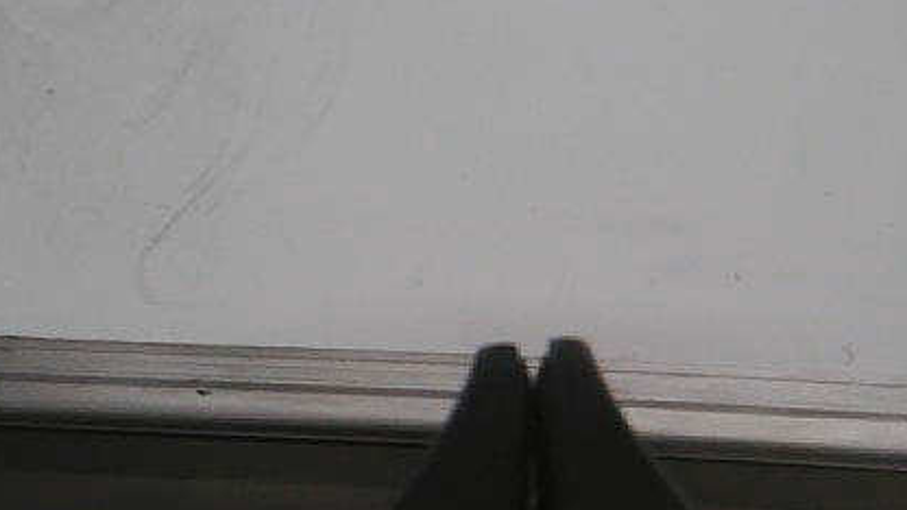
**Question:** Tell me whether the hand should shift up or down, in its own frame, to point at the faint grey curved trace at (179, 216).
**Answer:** down

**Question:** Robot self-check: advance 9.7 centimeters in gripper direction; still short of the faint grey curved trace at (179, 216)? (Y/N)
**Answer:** Y

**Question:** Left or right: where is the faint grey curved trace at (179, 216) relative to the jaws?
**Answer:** left

